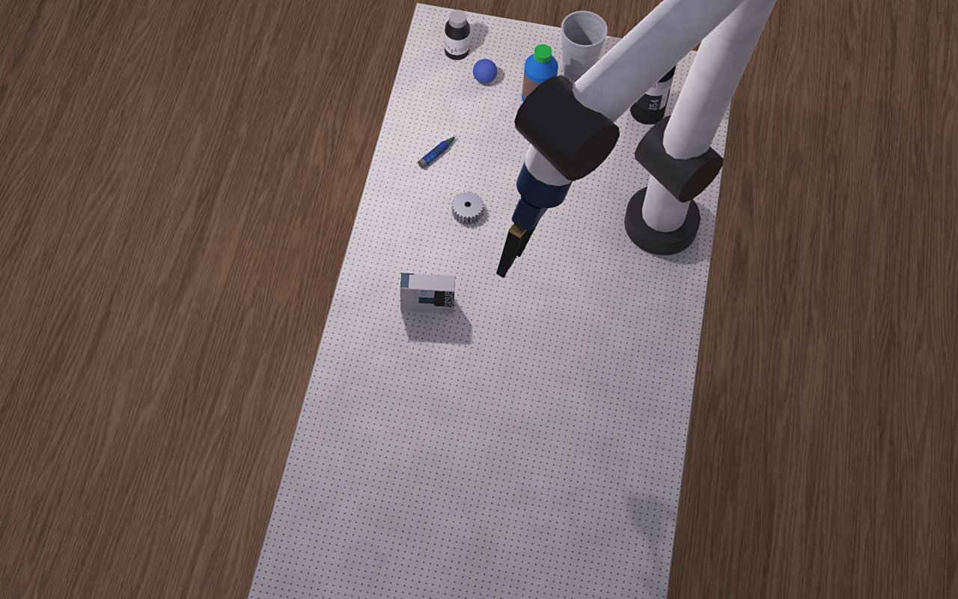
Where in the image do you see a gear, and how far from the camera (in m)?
(467, 207), 2.296 m

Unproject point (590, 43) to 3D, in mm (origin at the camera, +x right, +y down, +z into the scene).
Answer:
(194, -446, 2449)

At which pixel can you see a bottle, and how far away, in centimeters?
[456,36], 242.0 centimeters

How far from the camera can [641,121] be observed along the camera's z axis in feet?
7.93

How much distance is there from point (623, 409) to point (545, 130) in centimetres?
55.7

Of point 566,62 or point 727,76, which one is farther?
point 566,62

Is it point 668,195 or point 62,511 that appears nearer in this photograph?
point 668,195

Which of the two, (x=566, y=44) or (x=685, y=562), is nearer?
(x=566, y=44)

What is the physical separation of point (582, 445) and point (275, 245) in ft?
3.67

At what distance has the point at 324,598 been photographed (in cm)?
198.4

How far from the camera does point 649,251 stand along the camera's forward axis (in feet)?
7.48

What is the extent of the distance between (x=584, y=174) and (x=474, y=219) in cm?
50.6

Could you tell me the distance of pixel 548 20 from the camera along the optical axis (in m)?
3.34

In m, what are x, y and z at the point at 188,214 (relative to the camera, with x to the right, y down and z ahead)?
(-0.629, -0.184, 3.033)

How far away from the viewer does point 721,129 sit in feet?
7.94

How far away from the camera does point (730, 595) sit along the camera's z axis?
104.42 inches

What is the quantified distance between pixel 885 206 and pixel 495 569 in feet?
5.00

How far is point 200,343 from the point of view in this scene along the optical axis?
287.9cm

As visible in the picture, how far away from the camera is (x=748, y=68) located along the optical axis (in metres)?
3.29
